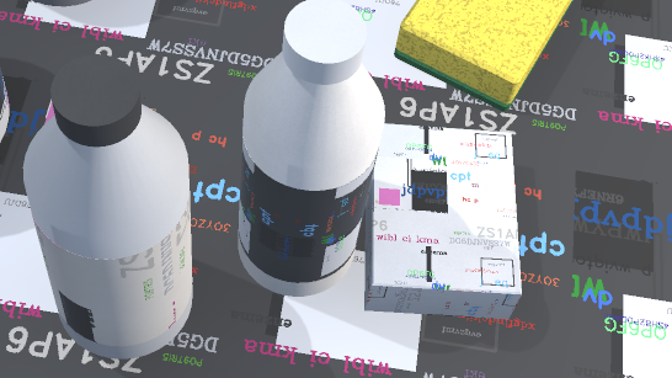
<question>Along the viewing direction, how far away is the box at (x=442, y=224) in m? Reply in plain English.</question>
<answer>Along the camera's viewing axis, the box at (x=442, y=224) is 0.542 meters out.</answer>
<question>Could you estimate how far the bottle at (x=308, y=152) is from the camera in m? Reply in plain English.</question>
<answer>The bottle at (x=308, y=152) appears at a camera distance of 0.445 meters.</answer>
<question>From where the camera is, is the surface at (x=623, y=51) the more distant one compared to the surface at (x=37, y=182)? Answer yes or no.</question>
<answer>yes</answer>
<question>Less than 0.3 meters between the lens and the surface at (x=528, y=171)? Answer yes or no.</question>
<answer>no</answer>
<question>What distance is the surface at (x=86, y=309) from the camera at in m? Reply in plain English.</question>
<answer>From where the picture was taken, the surface at (x=86, y=309) is about 0.483 meters away.</answer>
